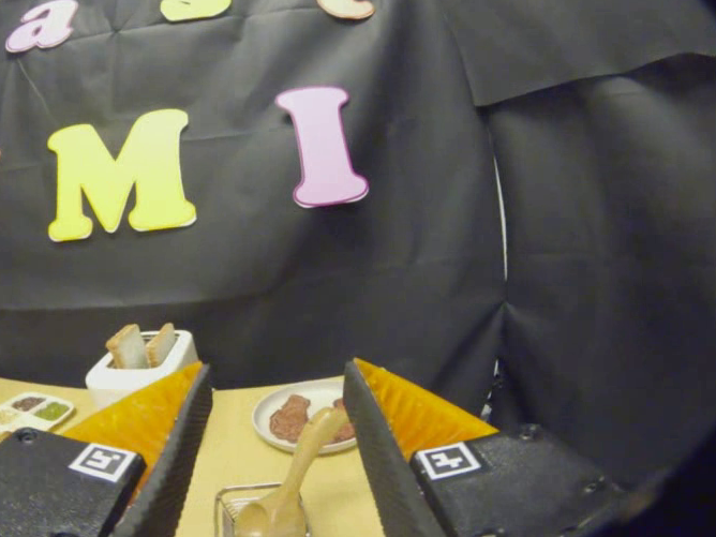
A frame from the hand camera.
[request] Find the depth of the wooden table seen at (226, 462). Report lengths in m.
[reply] About 0.388 m
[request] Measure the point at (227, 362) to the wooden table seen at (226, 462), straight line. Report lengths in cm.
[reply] About 33.2 cm
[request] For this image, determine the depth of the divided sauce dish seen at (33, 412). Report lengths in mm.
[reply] About 364 mm
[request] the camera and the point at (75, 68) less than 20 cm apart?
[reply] No
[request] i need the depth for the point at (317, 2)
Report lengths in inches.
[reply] About 26.5 in
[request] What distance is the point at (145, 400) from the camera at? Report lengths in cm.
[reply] About 9.9 cm
